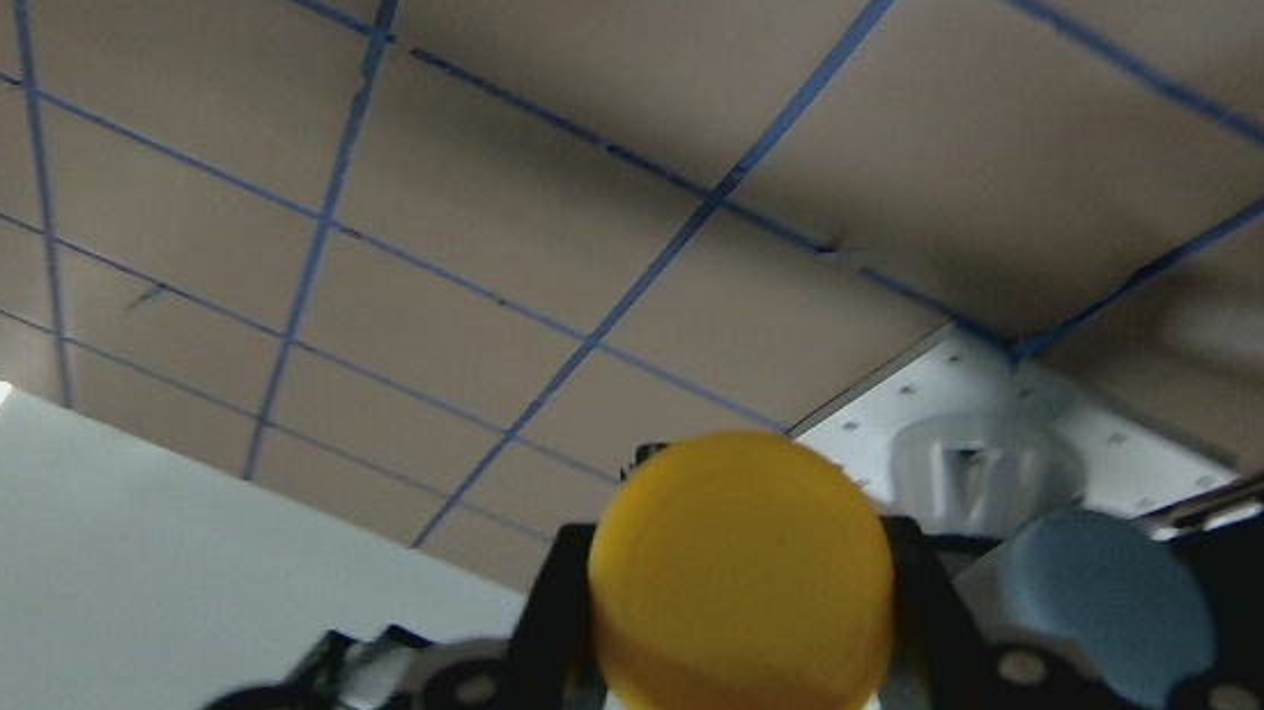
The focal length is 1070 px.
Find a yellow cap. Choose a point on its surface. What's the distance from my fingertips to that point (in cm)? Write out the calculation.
Where the fingertips would meet: pixel (731, 582), depth: about 16.0 cm
Yellow cap: pixel (741, 575), depth: about 13.7 cm
Ahead = object depth - fingertip depth = 13.7 - 16.0 = -2.3 cm
Right of the fingertips: about 0.0 cm
Down from the fingertips: about -0.9 cm
Total distance = sqrt(ahead^2 + right^2 + down^2) = sqrt((-2.3)^2 + 0.0^2 + (-0.9)^2) = 2.5 cm
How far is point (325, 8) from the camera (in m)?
0.66
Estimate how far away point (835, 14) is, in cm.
56.4
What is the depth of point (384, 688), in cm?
36.4
